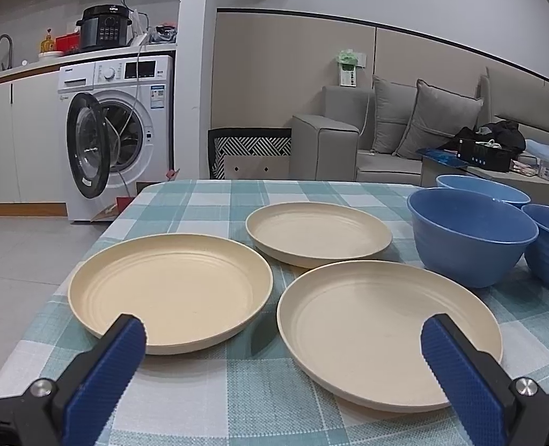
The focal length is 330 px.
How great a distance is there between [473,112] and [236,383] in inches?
76.84

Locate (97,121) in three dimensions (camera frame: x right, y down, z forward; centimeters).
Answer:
(-70.0, -39.9, 112.1)

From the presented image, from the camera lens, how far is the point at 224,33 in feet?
5.932

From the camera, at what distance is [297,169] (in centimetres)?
181.3

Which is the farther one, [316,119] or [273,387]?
[316,119]

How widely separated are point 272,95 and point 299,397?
199.7 centimetres

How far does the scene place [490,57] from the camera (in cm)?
192.9

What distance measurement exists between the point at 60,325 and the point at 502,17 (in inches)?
123.77

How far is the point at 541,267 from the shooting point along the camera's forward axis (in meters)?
0.322

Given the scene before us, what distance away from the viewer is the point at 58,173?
61.44 inches

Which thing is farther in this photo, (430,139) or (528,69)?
(528,69)

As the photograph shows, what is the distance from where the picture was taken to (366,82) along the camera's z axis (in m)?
1.973

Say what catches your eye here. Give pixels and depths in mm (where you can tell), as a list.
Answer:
- checked table (287, 444): 169 mm
- big bowl (472, 237)
- washing machine (121, 132)
- sofa (324, 146): 1339 mm

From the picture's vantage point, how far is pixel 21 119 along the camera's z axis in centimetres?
141.2

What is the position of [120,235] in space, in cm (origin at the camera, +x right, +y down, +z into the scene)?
(-22.4, 1.9, 44.2)

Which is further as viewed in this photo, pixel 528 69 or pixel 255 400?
pixel 528 69

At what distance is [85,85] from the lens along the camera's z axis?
51.63 inches

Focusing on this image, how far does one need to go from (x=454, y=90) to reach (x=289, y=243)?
7.460ft
